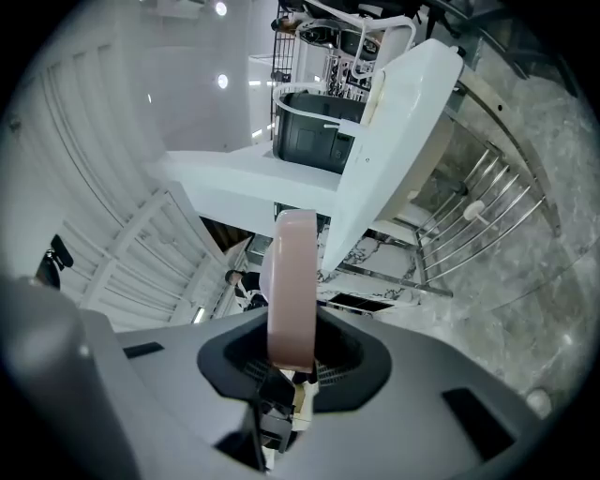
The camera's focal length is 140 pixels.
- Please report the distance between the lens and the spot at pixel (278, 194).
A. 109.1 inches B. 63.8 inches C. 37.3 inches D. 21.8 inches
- C. 37.3 inches
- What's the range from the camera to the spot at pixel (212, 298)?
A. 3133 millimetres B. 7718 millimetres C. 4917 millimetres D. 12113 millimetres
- A. 3133 millimetres
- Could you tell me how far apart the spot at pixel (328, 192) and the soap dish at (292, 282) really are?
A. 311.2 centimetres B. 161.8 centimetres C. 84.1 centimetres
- C. 84.1 centimetres
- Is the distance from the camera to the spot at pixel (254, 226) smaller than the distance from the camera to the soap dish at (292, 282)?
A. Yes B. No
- B. No
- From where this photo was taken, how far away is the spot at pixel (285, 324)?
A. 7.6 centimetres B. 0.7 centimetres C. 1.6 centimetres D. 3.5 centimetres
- A. 7.6 centimetres
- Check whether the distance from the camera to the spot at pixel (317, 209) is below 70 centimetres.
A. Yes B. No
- B. No
